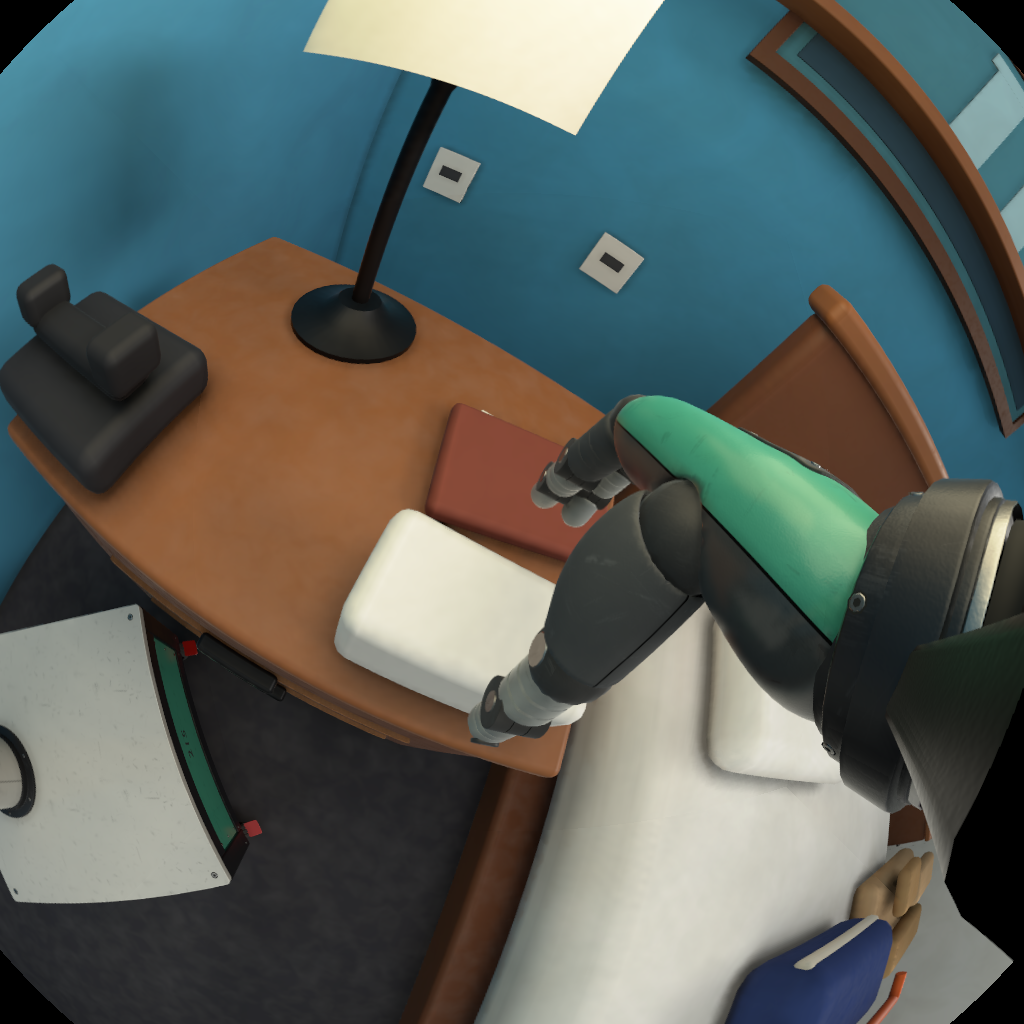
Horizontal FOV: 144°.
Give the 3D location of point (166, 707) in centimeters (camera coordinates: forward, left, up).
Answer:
(42.4, 54.7, -30.9)

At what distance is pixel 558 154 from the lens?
3.087ft

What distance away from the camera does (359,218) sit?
1243 mm

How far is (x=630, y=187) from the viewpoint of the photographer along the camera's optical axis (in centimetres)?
96.9

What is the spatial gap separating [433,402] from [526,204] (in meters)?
1.11

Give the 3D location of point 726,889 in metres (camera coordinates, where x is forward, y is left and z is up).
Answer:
(0.472, -0.425, -0.748)

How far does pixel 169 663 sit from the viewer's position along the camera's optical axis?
0.52 m

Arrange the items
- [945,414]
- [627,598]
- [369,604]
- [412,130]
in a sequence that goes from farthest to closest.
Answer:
1. [945,414]
2. [412,130]
3. [369,604]
4. [627,598]

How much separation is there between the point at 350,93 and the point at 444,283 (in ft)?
2.77

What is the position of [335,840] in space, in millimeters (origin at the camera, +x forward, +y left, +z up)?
(615, 381, -708)

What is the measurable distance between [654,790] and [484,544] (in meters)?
0.53

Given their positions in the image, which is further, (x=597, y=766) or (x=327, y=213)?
(x=327, y=213)

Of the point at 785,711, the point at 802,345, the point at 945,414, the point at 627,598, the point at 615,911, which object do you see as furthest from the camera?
the point at 945,414

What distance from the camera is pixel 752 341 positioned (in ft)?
4.03

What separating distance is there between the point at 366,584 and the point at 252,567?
0.479 ft

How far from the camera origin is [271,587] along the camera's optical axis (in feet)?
0.97

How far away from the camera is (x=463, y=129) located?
922mm

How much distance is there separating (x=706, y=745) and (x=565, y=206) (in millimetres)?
1547

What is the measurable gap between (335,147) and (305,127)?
8.10 inches

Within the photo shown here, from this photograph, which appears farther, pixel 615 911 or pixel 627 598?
pixel 615 911

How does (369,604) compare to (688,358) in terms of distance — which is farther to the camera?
(688,358)

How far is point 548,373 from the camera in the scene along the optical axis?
1615 mm

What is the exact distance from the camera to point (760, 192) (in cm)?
82.7
